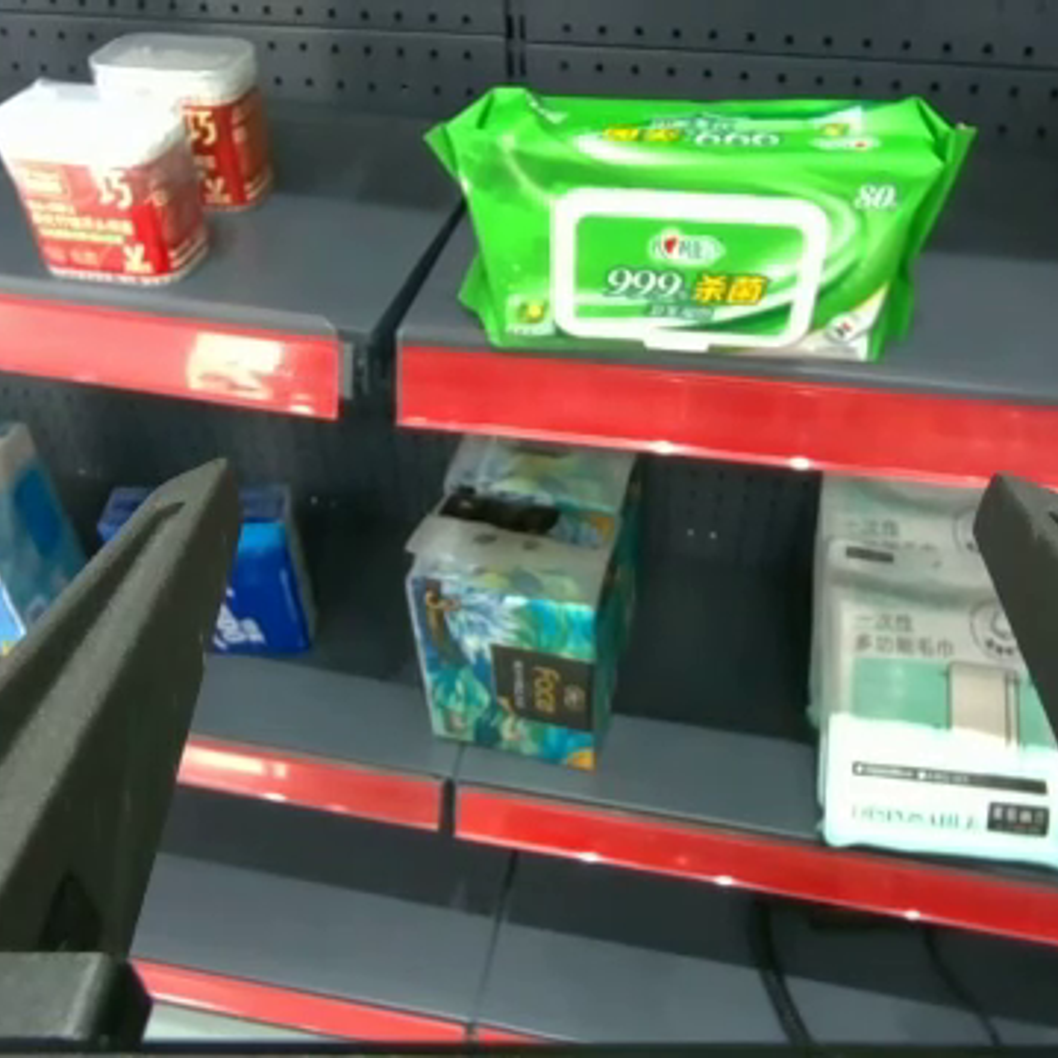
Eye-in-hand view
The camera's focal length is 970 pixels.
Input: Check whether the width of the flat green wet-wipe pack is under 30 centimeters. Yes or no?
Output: yes
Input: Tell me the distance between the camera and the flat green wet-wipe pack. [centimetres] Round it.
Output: 40 centimeters
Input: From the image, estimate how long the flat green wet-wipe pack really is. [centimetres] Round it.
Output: 20 centimeters
